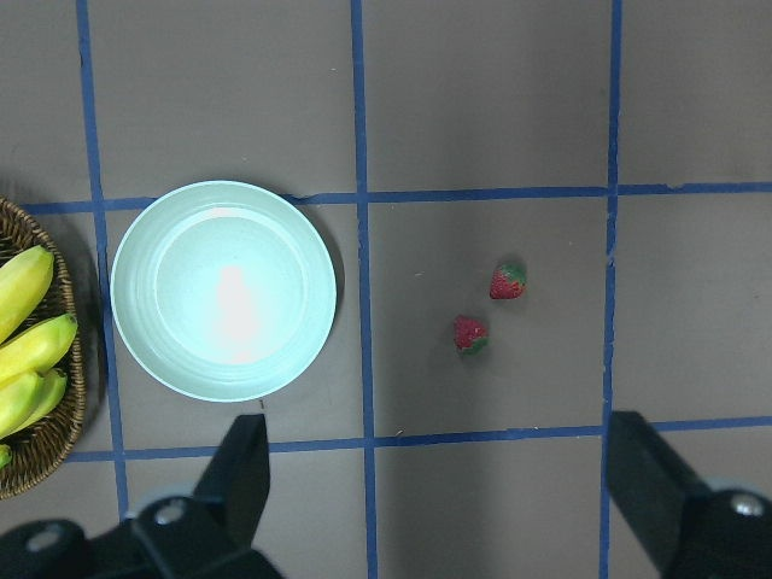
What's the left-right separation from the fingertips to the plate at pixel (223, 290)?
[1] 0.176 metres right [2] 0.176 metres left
[2]
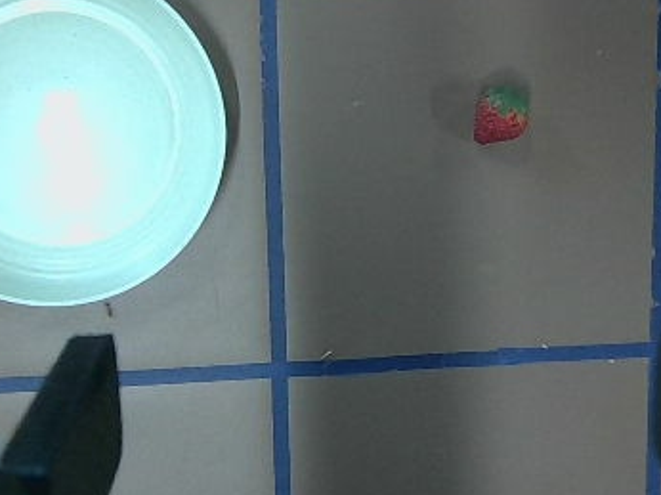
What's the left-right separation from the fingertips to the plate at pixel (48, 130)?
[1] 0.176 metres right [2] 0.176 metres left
[2]
